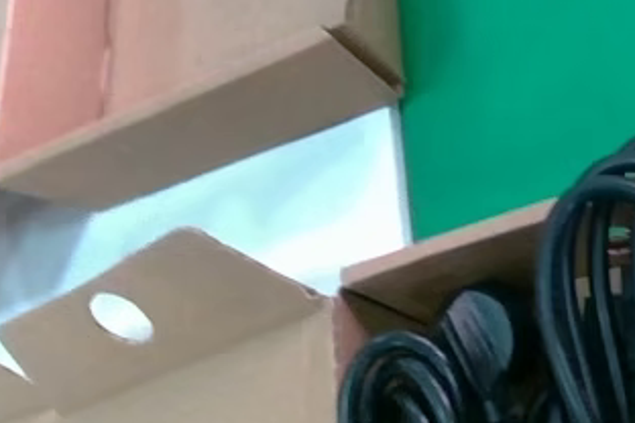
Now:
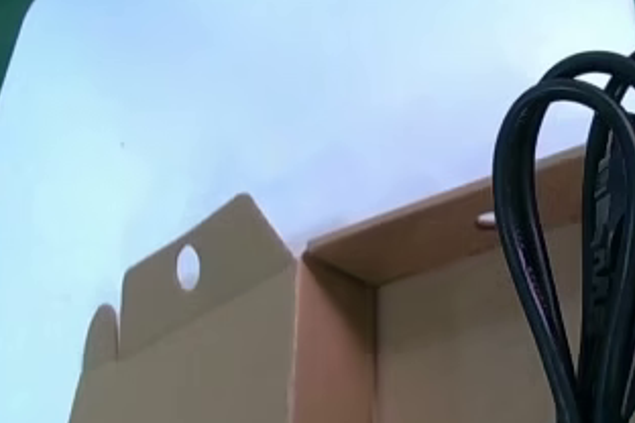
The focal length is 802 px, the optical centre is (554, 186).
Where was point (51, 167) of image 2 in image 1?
out of view
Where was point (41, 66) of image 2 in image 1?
out of view
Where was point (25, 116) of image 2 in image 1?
out of view
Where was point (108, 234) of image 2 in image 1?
out of view
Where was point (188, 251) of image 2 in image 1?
out of view
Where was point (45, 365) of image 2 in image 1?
out of view
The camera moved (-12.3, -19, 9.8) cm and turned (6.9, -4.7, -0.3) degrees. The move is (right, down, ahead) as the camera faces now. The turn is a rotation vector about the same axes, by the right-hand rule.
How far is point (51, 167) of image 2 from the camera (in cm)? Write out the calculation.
Same point in image 1: out of view, so can't triangulate
Estimated depth ~ 53.4 cm
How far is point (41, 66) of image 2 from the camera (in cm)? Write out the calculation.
Same point in image 1: out of view, so can't triangulate
Estimated depth ~ 59.7 cm
